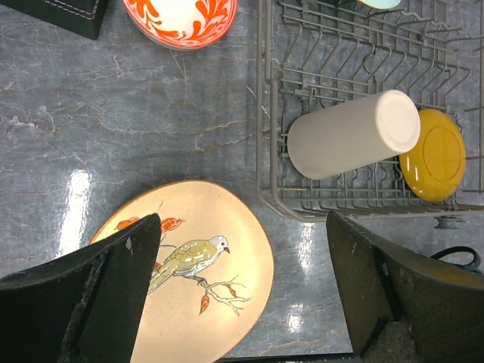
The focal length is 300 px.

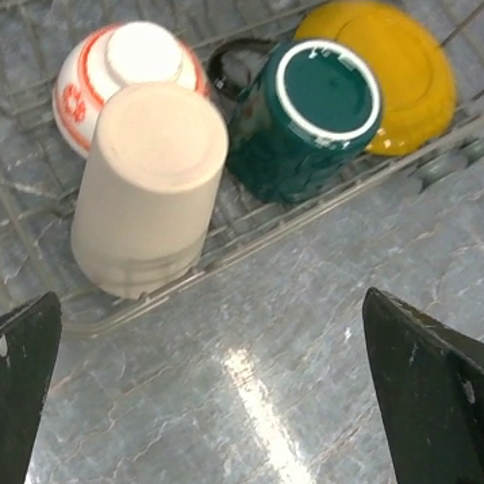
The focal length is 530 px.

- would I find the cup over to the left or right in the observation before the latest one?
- Right
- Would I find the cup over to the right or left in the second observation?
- Left
